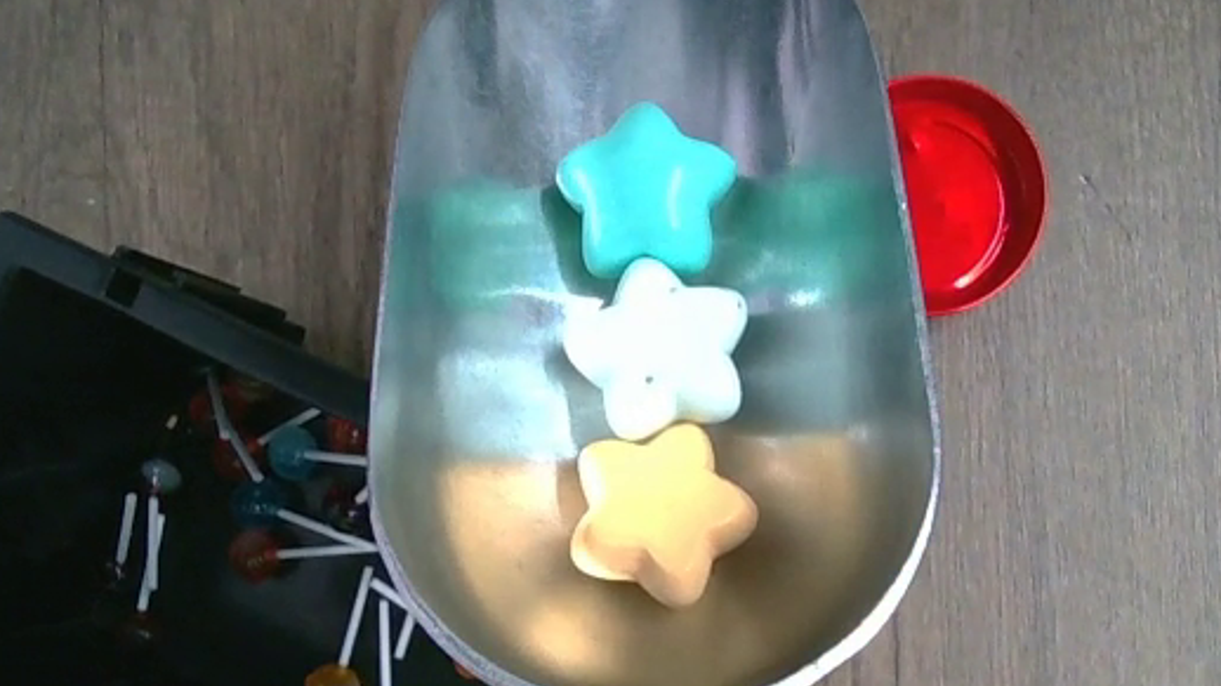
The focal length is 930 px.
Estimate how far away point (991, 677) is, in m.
0.261
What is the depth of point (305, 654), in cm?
27.3
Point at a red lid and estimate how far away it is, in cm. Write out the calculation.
Pixel: (974, 194)
Edge pixels: (957, 78), (994, 292)
Size in the image = √((994 − 957)² + (292 − 78)²) = 217 px
True size ≈ 5.8 cm
Depth = focal length × true size ÷ size in the image = 930 × 5.8 ÷ 217 = 24.9 cm
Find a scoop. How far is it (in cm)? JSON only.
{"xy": [479, 574], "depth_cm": 10.8}
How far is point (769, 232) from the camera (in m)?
0.119
